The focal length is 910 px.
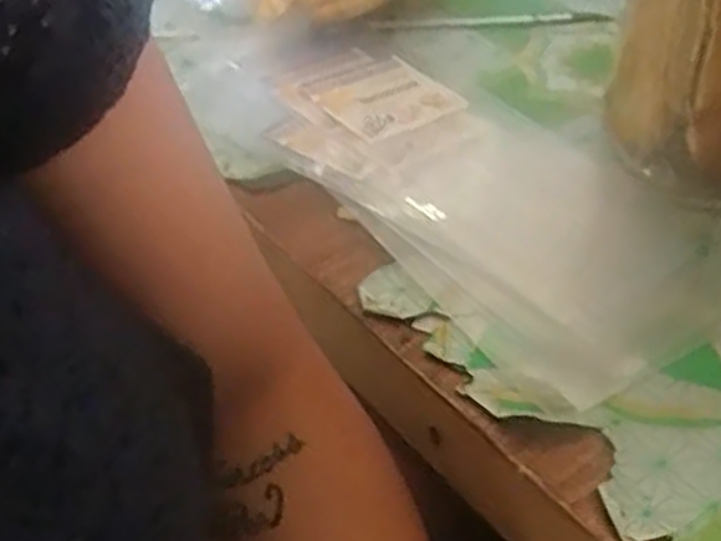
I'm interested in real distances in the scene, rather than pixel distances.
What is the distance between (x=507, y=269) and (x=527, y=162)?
0.086 meters

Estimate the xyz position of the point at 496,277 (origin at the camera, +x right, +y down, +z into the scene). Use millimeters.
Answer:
(63, 4, 419)

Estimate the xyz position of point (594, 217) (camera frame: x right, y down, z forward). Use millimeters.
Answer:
(118, -26, 457)

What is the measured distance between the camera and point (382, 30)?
1.990 ft

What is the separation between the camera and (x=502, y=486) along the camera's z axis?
1.198 feet

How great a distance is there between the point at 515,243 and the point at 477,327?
0.062 m

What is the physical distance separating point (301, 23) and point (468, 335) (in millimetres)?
277

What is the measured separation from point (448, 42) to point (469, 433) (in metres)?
0.306

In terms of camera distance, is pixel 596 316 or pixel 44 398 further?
pixel 596 316

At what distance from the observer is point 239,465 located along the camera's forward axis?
323mm

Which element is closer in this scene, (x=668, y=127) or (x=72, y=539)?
(x=72, y=539)

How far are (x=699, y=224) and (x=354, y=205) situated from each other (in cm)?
16.9

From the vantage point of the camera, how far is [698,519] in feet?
1.049

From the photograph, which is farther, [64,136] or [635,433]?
[635,433]

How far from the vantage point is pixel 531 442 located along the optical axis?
0.348 meters

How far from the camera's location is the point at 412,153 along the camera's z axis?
485 millimetres

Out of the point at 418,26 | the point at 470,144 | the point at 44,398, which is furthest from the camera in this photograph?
the point at 418,26

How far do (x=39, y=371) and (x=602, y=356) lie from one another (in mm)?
253

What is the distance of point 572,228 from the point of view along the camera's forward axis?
45.0 cm

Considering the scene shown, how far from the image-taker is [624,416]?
0.358 metres

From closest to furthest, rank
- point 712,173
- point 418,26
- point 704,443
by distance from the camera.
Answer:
point 704,443
point 712,173
point 418,26

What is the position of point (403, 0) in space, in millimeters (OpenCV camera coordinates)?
(29, -173, 617)

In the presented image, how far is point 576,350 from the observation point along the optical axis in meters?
0.384
